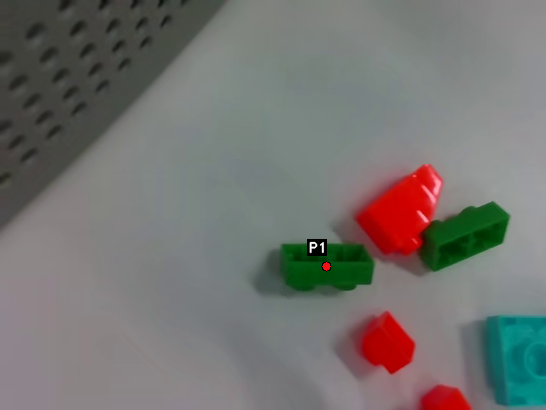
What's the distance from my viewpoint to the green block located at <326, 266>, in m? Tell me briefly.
About 0.180 metres from the camera.

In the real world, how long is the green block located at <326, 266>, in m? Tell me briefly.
0.033 metres end to end.

